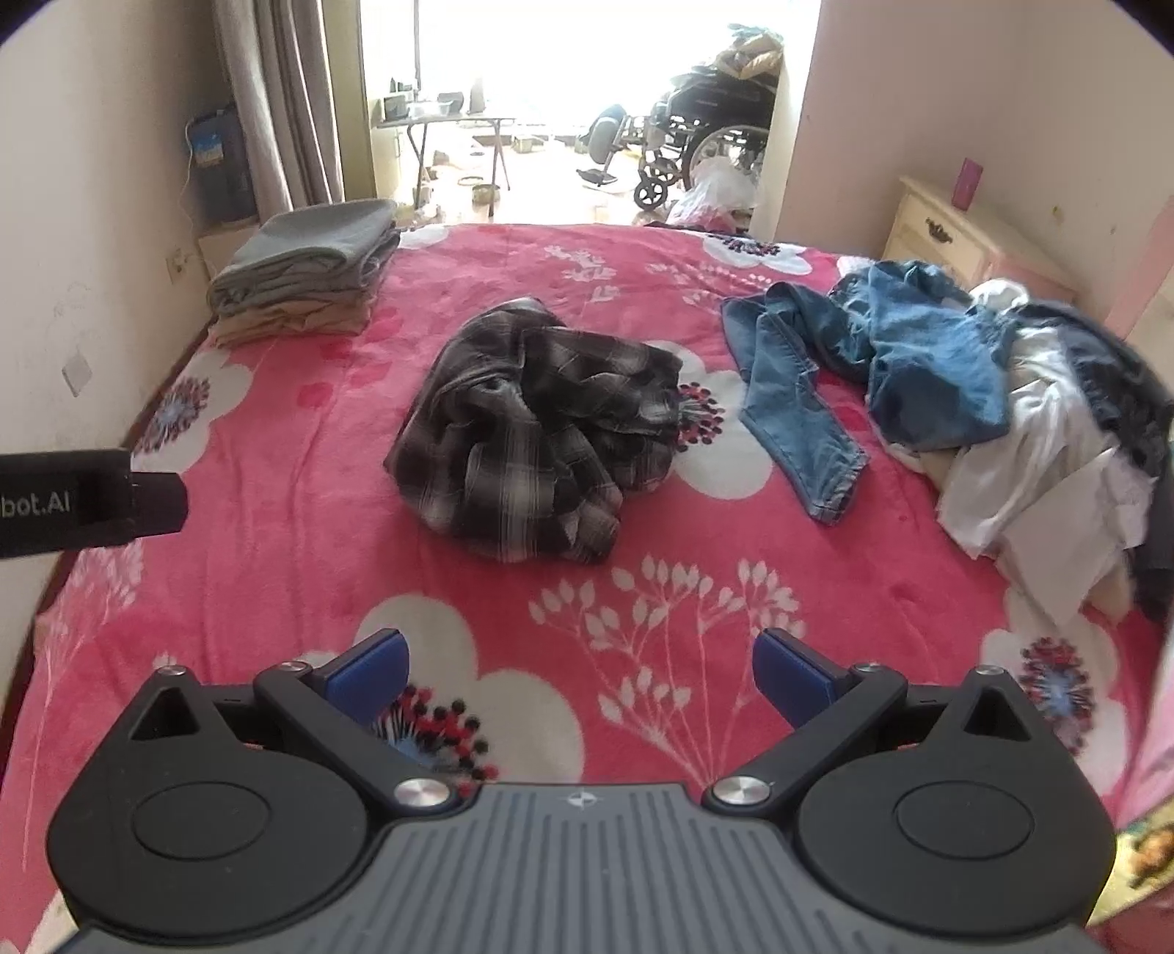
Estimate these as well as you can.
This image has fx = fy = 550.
Q1. Not the length, the width: how wide is the crumpled plaid shirt? A rough figure will do.
A1. about 20 centimetres

Q2. Of the two, the wheelchair and the bed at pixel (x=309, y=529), which one is farther back?
A2. the wheelchair

Q3. What's the z-distance of the dresser from the camera? A rough figure will do.
A3. about 114 centimetres

